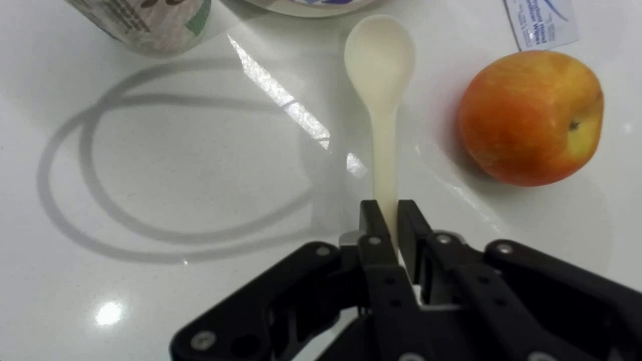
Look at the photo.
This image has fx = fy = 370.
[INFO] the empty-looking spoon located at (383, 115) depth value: 19 centimeters
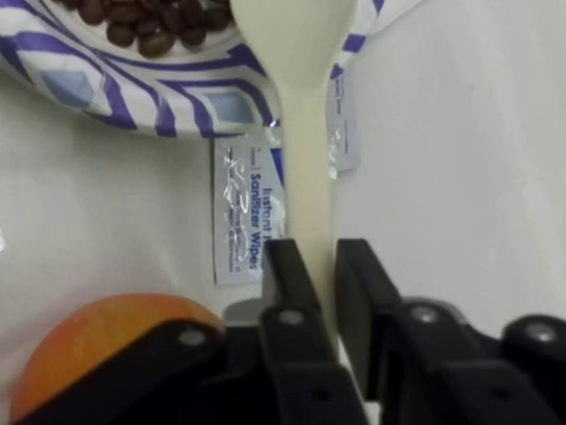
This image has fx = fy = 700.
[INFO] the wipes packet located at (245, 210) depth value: 26 centimeters
